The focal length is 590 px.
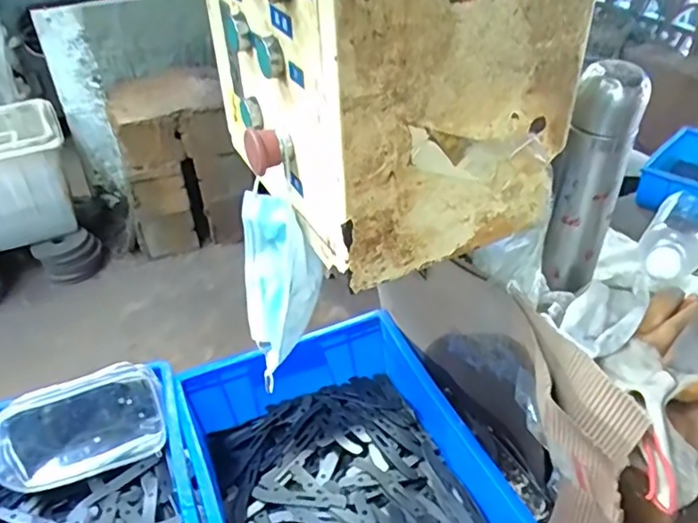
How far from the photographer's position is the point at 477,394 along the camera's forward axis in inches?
27.29

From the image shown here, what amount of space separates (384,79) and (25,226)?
1.91 meters

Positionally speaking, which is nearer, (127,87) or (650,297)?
(650,297)

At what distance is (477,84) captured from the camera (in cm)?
40.6

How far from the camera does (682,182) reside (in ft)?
2.61

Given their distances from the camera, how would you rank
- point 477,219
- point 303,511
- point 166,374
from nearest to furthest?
point 477,219, point 303,511, point 166,374

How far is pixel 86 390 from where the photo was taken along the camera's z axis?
0.72 m

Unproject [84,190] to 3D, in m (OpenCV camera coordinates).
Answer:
(-1.003, -0.269, 2.253)

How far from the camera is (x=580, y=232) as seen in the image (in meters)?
0.60

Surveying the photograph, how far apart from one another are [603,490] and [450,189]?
0.894 ft

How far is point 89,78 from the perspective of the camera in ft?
7.09

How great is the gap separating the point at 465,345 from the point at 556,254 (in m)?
0.14

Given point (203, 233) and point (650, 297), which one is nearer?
point (650, 297)

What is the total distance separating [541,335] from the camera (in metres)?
0.53

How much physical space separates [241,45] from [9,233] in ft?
5.86

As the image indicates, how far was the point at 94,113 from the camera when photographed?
2.37 m

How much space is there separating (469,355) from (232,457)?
34.6 centimetres

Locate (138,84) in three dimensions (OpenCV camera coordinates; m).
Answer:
(-0.824, -0.694, 2.329)

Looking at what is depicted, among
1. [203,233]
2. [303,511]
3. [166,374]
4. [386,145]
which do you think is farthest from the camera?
[203,233]

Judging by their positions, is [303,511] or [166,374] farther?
[166,374]

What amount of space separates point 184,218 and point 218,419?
143.1 cm

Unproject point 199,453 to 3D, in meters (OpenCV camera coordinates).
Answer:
(-0.167, 0.215, 0.665)

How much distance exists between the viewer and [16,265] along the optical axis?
2074 millimetres
